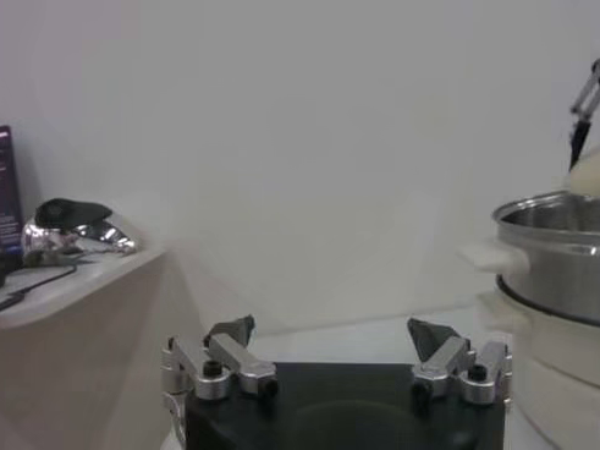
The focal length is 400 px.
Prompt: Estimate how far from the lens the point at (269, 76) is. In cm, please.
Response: 69.9 cm

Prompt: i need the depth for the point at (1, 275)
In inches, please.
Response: 24.2 in

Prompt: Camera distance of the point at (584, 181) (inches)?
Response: 15.9 in

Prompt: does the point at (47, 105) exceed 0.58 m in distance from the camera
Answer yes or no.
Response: yes

